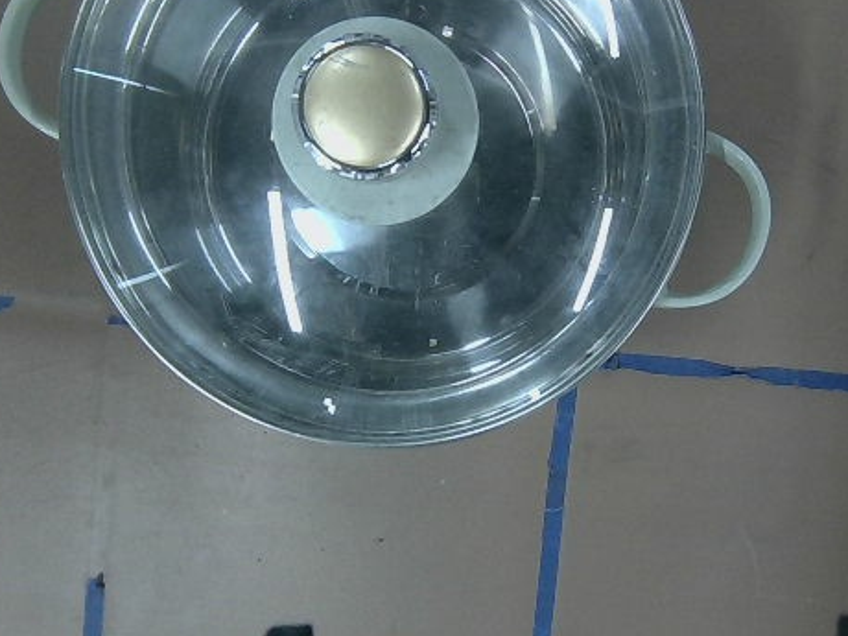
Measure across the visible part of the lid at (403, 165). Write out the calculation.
Actual size ~ 24.0 cm
Endpoints: (65, 165), (699, 165)
Size in the image = 699 - 65 = 634 px
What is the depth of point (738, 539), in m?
0.471
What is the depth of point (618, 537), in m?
0.470
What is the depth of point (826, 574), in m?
0.473
